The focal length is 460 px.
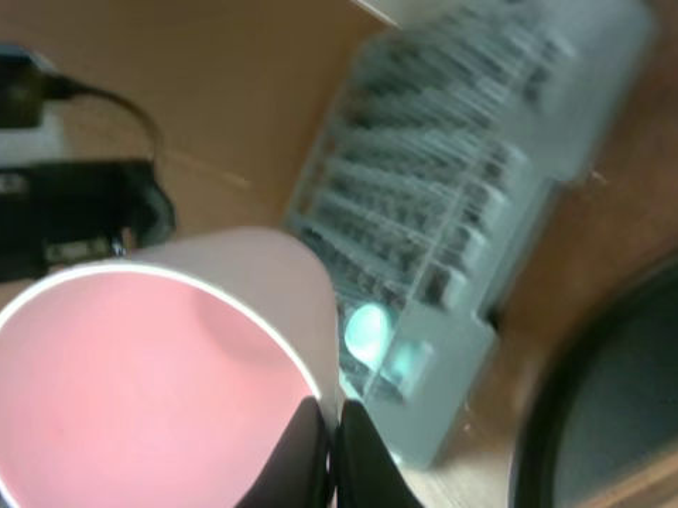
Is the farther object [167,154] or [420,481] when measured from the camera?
[167,154]

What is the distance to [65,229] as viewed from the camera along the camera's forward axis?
10.90 inches

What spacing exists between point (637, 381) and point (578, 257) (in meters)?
0.12

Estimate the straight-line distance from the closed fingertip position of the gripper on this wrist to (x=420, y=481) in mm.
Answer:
429

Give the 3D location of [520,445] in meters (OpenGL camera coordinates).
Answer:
(0.140, -0.147, -0.354)

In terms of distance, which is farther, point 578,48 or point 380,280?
point 380,280

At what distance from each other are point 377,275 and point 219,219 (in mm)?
411

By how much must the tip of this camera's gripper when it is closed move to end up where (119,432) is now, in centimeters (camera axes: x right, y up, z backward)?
(-5.7, -1.3, -2.6)

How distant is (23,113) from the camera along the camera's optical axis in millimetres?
260

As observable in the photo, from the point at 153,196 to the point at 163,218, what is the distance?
0.058ft

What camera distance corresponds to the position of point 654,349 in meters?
0.31

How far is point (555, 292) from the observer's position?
1.310ft

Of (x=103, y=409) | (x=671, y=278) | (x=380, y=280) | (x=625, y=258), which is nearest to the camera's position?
(x=103, y=409)

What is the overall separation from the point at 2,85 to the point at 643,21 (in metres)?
0.49

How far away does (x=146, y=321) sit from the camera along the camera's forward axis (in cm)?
13.4

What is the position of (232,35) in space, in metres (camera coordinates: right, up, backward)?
(-0.195, 0.398, -0.828)

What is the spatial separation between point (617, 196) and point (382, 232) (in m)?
0.34

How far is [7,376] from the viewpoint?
0.318 ft

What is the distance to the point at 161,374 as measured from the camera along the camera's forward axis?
13.7 cm

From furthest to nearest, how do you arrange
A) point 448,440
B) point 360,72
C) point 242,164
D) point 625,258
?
point 242,164, point 360,72, point 448,440, point 625,258

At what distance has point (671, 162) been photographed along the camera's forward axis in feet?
1.14

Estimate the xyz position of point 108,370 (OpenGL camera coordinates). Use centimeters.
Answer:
(-6.3, -3.2, -12.4)

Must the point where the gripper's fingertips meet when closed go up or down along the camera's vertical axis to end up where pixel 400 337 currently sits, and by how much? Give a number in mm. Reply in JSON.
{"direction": "down", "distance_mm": 41}

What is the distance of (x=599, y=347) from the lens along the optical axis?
342 mm

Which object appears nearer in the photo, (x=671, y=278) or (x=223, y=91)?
(x=671, y=278)

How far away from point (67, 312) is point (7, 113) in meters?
0.22

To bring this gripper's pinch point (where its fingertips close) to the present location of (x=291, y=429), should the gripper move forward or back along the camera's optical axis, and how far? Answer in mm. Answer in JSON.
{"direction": "back", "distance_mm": 18}
